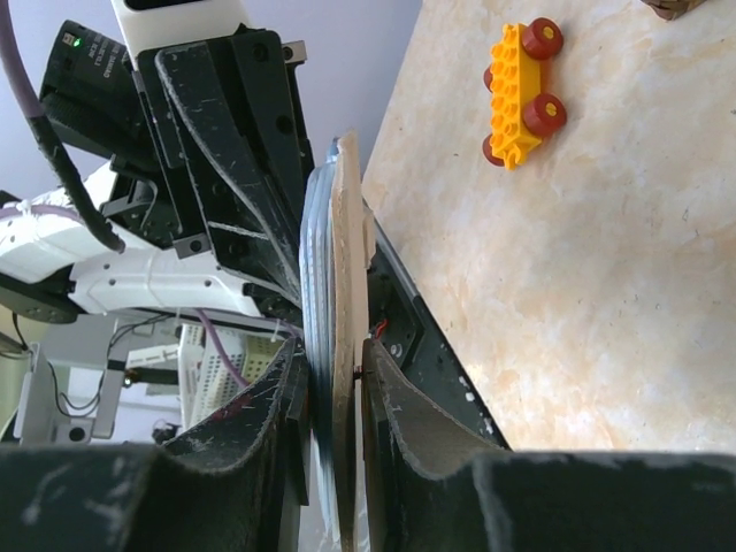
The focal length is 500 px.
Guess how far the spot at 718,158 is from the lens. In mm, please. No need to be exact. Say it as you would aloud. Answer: two hundred thirty-seven millimetres
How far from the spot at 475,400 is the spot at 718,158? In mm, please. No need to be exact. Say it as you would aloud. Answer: two hundred twenty-three millimetres
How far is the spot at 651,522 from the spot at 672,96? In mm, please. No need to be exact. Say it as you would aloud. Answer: two hundred ninety-six millimetres
